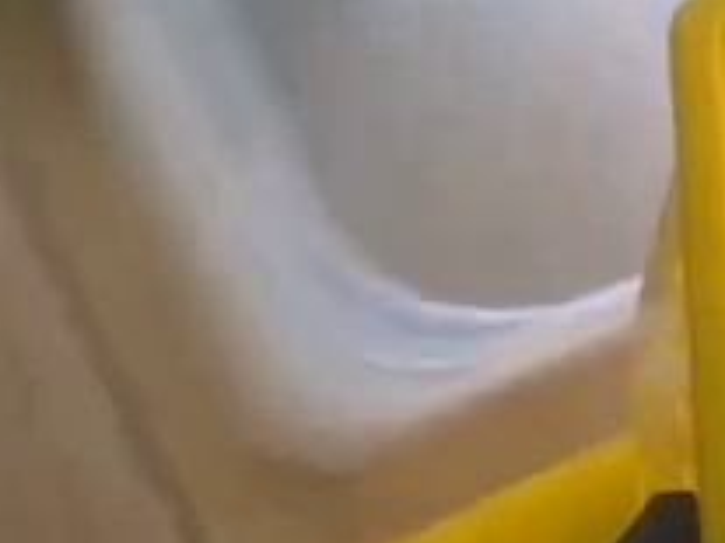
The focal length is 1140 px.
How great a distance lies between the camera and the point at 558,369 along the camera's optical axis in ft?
1.011

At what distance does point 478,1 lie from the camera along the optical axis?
0.339 m

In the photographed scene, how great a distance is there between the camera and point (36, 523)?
1.339 ft

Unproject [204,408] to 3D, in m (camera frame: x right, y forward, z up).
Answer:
(-0.036, 0.281, -0.033)

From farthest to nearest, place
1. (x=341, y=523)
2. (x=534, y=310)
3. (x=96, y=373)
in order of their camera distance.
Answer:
(x=96, y=373) → (x=534, y=310) → (x=341, y=523)

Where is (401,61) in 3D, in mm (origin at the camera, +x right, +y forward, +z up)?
(12, 330, 59)

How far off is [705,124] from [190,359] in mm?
194

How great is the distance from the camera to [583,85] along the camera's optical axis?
339mm

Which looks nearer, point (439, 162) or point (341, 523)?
point (341, 523)

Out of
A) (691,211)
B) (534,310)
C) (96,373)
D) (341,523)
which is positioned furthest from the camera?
(96,373)

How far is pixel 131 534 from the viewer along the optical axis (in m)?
0.413

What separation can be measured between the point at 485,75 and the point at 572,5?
0.038 metres

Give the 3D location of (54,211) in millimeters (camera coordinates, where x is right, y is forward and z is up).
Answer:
(-71, 294, 14)

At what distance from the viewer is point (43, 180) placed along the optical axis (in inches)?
11.64

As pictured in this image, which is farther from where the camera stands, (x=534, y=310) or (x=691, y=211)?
(x=534, y=310)

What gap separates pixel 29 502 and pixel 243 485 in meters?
0.161

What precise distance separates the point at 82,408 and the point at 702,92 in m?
0.349

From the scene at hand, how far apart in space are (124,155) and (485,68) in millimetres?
104

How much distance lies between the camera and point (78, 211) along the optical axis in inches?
11.59

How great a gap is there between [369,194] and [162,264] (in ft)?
0.194

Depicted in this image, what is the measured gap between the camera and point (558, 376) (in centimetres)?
30.8

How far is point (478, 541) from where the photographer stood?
216 millimetres
